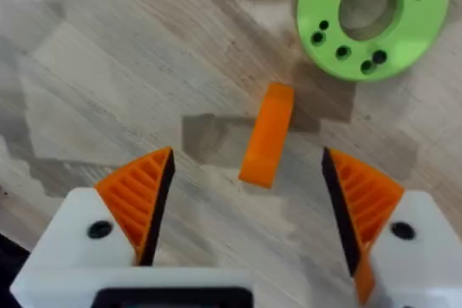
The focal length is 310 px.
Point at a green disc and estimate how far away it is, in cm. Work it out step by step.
Position in the image: (372, 59)
Edge pixels: (301, 40), (433, 40)
Apparent size = 433 - 301 = 132 px
Actual size ≈ 8.2 cm
Distance = focal length * actual size / apparent size = 310 * 8.2 / 132 = 19.3 cm
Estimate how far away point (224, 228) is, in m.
0.306
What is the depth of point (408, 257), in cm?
13.5
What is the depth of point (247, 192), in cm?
28.5
